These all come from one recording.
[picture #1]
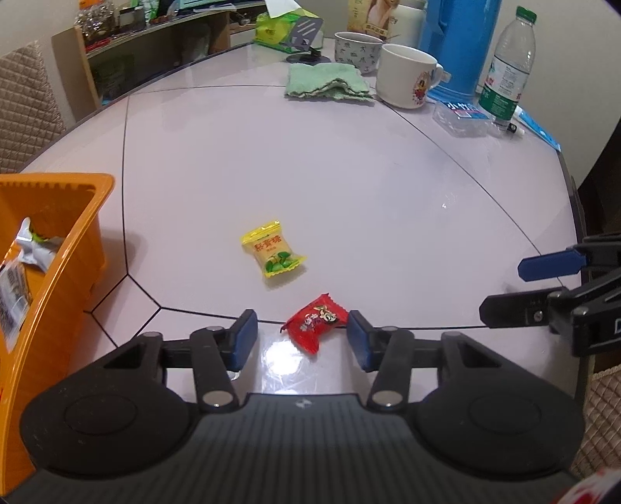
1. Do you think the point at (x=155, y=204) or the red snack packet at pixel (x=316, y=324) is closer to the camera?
The closer one is the red snack packet at pixel (x=316, y=324).
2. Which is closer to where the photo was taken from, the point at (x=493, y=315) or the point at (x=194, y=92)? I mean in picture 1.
The point at (x=493, y=315) is in front.
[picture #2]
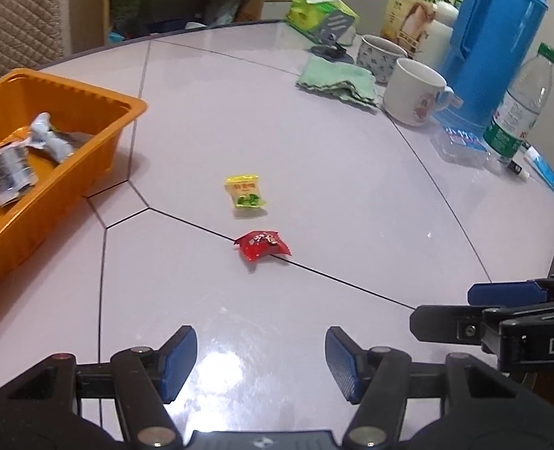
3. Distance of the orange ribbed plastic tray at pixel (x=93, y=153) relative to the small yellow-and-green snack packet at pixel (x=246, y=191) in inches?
My estimate is 5.5 inches.
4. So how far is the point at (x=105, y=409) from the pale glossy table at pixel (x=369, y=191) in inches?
Looks like 13.0 inches.
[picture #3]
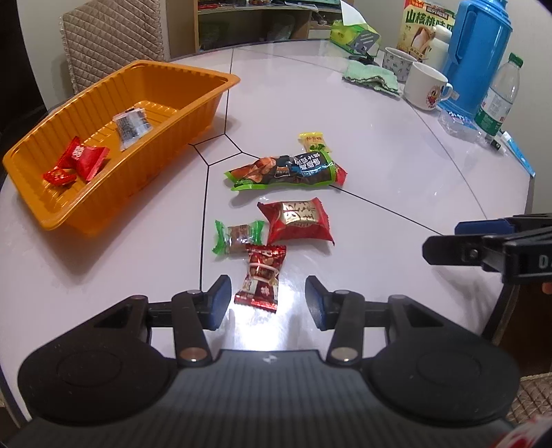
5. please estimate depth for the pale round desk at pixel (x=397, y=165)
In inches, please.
Looks like 12.3 inches.
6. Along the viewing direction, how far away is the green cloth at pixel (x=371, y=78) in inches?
Depth: 17.0 inches.
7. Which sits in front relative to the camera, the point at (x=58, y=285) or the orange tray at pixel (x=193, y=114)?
I'd say the point at (x=58, y=285).
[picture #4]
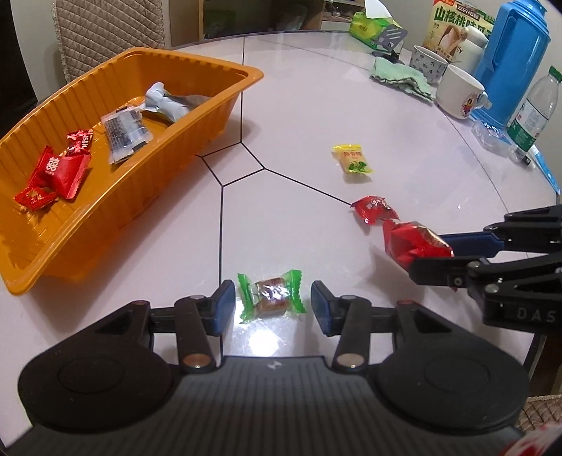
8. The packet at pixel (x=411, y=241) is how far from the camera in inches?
That's 5.9 inches.
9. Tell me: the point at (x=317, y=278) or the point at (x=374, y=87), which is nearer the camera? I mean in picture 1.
The point at (x=317, y=278) is nearer.
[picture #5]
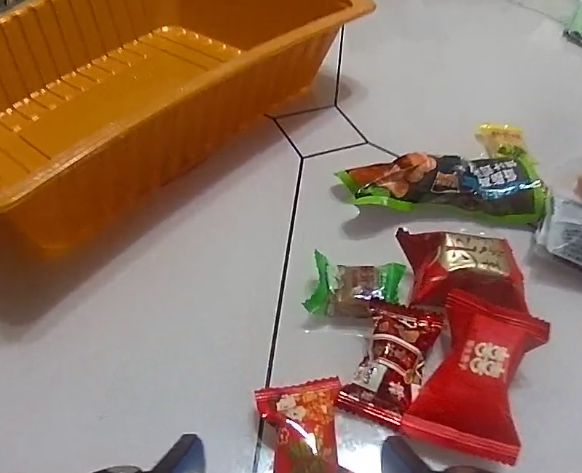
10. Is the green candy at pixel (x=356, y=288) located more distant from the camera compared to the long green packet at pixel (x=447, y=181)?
No
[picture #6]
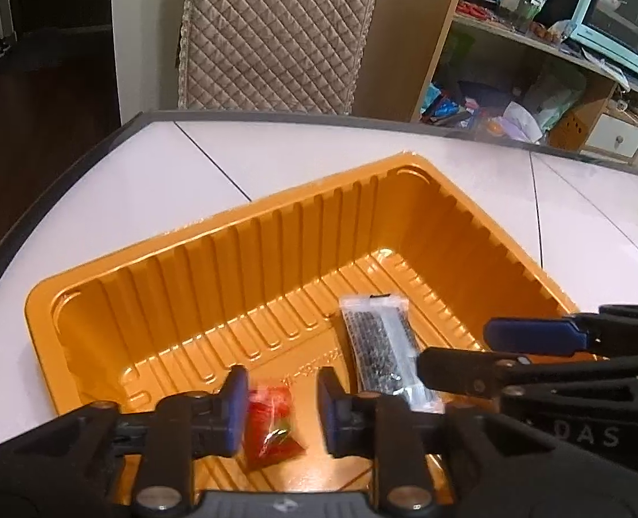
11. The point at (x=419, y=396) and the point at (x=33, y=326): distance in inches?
Somewhere around 7.9 inches.
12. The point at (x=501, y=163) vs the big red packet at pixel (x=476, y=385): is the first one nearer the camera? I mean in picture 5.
No
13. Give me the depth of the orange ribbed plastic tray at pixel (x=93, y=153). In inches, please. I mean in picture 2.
Depth: 10.8 inches.
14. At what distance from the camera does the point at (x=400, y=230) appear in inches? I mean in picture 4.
Around 6.0 inches.
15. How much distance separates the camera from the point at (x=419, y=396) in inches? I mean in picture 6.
Estimated at 8.8 inches.
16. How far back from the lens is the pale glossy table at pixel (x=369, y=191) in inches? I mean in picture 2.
Somewhere near 15.3 inches.
